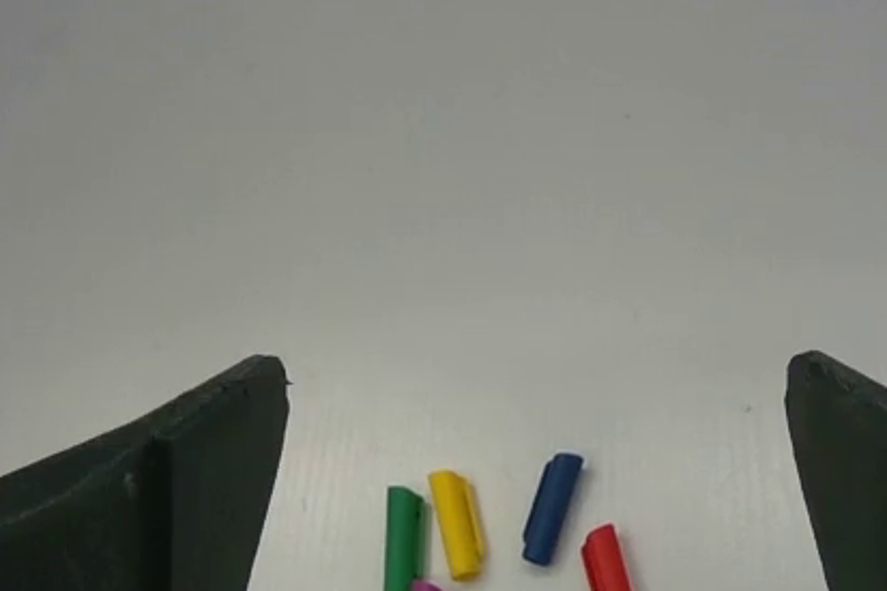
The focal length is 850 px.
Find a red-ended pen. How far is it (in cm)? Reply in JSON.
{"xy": [604, 561], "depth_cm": 29.8}
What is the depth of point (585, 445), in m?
0.33
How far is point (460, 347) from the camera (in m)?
0.37
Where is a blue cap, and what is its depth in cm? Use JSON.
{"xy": [561, 473], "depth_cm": 31.8}
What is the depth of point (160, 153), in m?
0.48
